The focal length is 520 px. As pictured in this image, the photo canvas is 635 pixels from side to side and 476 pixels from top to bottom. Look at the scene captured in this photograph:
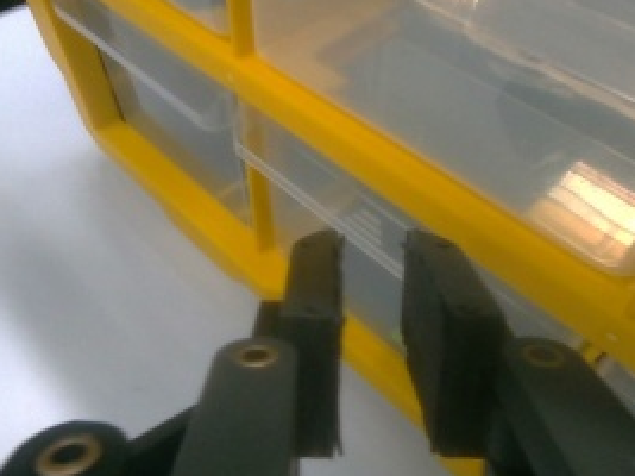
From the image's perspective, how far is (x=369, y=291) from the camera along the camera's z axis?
0.605ft

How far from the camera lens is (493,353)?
74mm

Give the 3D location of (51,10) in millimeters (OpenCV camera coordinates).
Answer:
(-115, -98, 223)

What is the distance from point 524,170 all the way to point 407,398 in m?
0.11

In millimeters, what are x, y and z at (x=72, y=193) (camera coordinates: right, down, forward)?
(-131, -24, 277)

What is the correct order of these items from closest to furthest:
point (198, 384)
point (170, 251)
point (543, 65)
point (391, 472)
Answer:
point (543, 65), point (391, 472), point (198, 384), point (170, 251)

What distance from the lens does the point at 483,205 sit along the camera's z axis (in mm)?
118

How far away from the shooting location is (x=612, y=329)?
0.340 feet

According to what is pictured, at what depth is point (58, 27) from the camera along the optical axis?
0.23 meters

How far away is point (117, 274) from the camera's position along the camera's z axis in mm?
247

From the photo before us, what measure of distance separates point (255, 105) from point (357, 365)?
0.11m

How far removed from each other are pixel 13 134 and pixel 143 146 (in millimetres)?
98

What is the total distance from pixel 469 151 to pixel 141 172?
188mm

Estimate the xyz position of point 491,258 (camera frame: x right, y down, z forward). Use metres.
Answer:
(0.040, 0.005, 0.118)

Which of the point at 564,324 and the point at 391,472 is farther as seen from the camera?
the point at 391,472

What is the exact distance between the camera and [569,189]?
103 millimetres

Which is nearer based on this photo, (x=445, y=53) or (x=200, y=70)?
(x=445, y=53)

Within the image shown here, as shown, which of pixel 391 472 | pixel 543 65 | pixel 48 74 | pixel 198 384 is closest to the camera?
pixel 543 65

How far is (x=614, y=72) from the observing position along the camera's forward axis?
0.09m

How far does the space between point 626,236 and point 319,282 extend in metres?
0.06

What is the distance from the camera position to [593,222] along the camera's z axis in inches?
4.06

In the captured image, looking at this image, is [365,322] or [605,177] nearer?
[605,177]

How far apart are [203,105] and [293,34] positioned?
0.168ft
